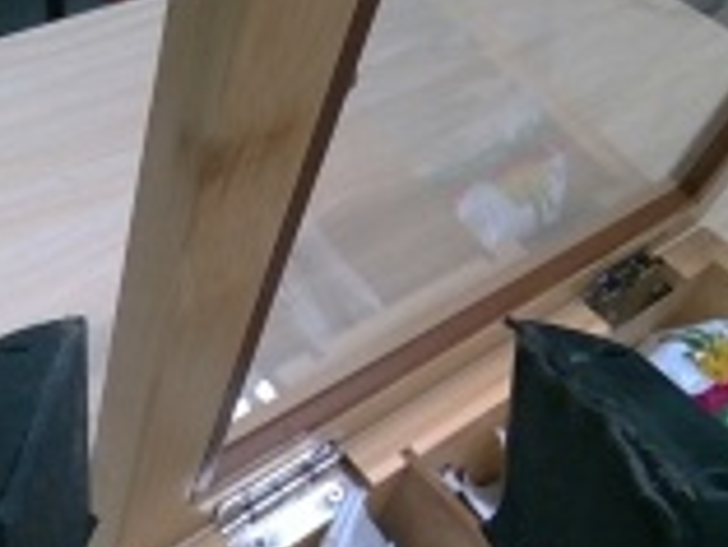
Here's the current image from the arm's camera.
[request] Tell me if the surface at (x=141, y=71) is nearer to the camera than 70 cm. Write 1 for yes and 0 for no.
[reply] 1
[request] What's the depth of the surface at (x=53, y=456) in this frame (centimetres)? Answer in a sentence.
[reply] The camera is separated from the surface at (x=53, y=456) by 8.3 cm.
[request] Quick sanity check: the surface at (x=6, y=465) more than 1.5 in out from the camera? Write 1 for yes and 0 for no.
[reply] 1
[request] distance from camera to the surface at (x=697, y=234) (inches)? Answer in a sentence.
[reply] From where the picture was taken, the surface at (x=697, y=234) is about 13.3 in away.
